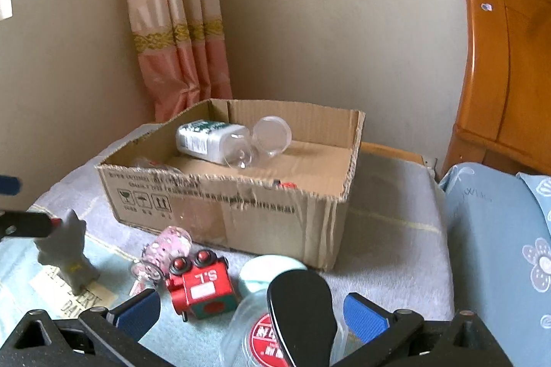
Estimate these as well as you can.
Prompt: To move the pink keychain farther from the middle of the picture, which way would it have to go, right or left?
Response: left

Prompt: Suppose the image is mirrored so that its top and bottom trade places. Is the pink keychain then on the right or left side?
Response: left

